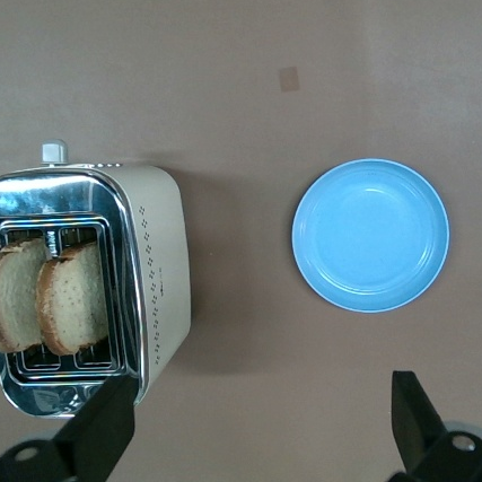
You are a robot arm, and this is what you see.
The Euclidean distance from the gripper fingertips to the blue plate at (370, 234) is 42.5 cm.
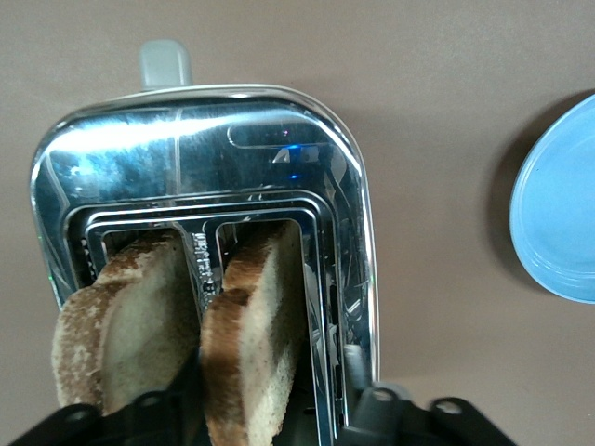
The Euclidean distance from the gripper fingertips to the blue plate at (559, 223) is 30.6 cm.
